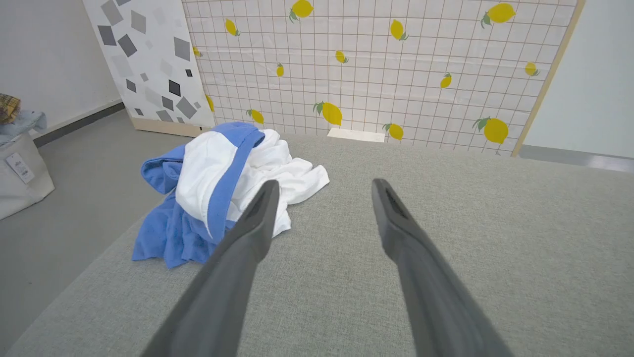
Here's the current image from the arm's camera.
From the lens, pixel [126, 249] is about 281 mm away.
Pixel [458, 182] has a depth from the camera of 339 mm.
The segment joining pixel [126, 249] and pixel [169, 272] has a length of 83 mm.
